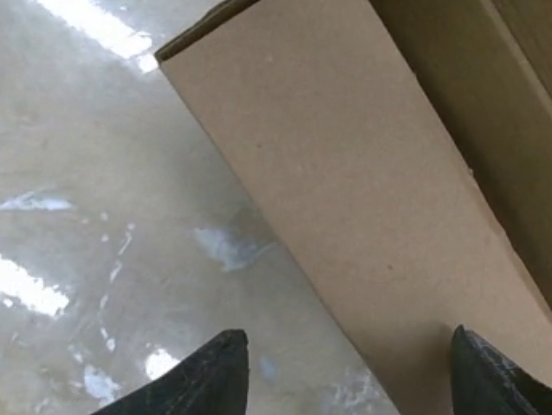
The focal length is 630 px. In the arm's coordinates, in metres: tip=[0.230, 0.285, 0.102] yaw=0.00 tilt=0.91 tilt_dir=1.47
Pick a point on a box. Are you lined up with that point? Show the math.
Box: pixel (516, 43)
Spot straight below the gripper: (346, 343)
Offset right in the image ≈ 0.039 m
Offset up in the image ≈ 0.070 m
Image right, in the arm's axes = (cos(yaw), sin(yaw)) = (cos(0.00), sin(0.00)) = (1.000, 0.000)
Image up, in the arm's axes = (-sin(yaw), cos(yaw)) = (0.000, 1.000)
Move = offset right × image right + offset up × image up = 0.039 × (1.000, 0.000) + 0.070 × (0.000, 1.000) = (0.039, 0.070) m
Goal = tip + move = (0.230, 0.285) + (0.039, 0.070) = (0.269, 0.355) m
Length of the move = √(0.039² + 0.070²) = 0.080 m
Lined up (within 0.02 m)? 0.080 ≥ 0.02, so no
